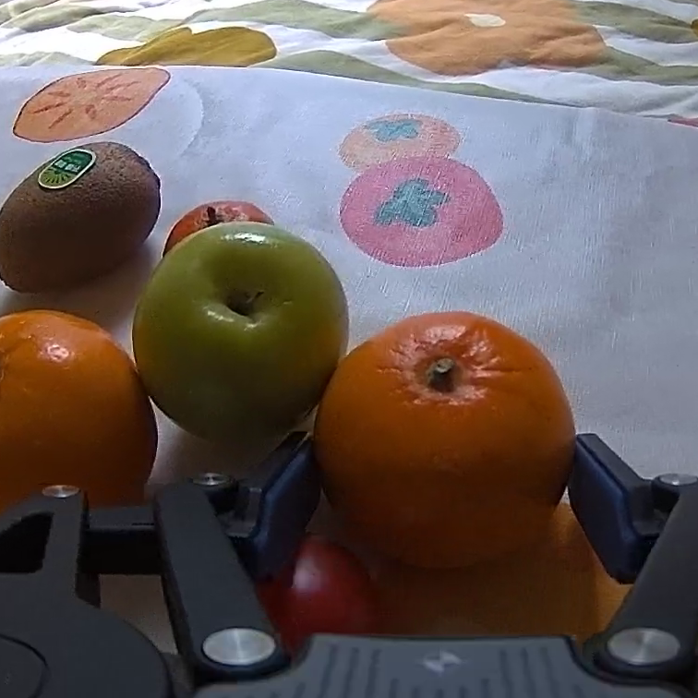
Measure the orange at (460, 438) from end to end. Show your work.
Physical size: about 4.8 cm
Edges: (319, 461), (573, 420)
Size in pixels = sqrt((573 - 319)^2 + (461 - 420)^2) = 257 px
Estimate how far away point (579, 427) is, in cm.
17.8
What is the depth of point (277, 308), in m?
0.145
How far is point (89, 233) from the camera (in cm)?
19.8
